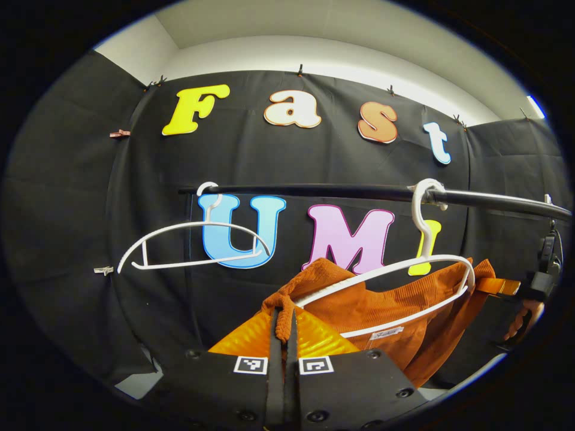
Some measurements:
Q1. How much farther than the surface at (127, 154) is the surface at (405, 103) from the camera?
(1) 10 inches
(2) 4 inches
(3) 3 inches
(4) 7 inches
A1. (2)

Q2. How far is the surface at (391, 155) away from the surface at (145, 291)?
(1) 99 inches
(2) 180 inches
(3) 54 inches
(4) 30 inches
A2. (3)

Q3. What's the distance to the surface at (378, 260) from the camera position?
(1) 110 inches
(2) 27 inches
(3) 54 inches
(4) 223 inches
A3. (2)

